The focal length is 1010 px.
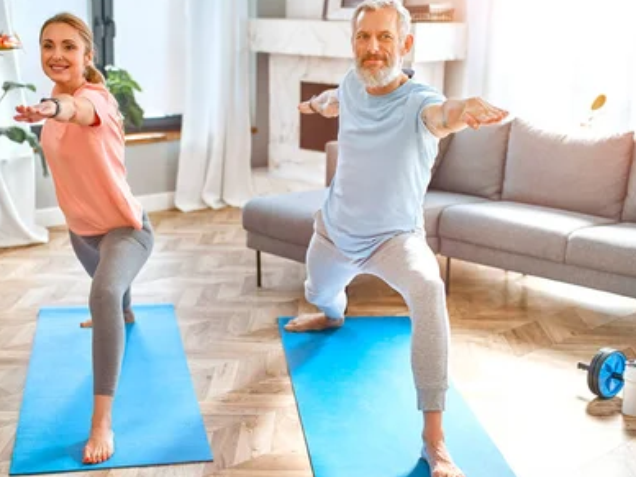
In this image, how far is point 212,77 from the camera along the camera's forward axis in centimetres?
647

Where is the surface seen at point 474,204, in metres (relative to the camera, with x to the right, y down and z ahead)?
(0.74, -0.16, 4.81)

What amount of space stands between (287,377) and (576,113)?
263 centimetres

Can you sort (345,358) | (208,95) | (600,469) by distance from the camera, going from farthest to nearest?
(208,95) → (345,358) → (600,469)

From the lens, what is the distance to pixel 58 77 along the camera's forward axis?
3.18m

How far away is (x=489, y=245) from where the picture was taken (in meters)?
4.54

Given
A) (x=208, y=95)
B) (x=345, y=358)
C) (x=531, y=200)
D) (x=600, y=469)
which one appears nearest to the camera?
(x=600, y=469)

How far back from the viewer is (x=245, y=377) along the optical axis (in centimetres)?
362

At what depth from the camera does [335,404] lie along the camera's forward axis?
3.36 meters

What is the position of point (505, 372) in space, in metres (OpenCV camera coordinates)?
(0.69, 0.49, 3.73)

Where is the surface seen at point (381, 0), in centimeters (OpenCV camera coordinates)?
(19, -71, 303)

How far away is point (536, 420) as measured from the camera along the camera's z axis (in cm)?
331

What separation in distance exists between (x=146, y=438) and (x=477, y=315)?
6.04ft

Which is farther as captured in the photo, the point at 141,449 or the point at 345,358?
the point at 345,358

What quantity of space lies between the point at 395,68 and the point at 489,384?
1.23 m

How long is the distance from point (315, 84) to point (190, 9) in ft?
3.02

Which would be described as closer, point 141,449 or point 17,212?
point 141,449

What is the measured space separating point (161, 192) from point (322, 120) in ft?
3.75

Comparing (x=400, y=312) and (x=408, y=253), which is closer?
(x=408, y=253)

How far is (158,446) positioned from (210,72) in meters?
3.85

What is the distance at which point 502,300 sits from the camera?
4645 millimetres

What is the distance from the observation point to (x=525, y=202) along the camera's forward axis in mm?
4911

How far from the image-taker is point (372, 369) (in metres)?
3.67
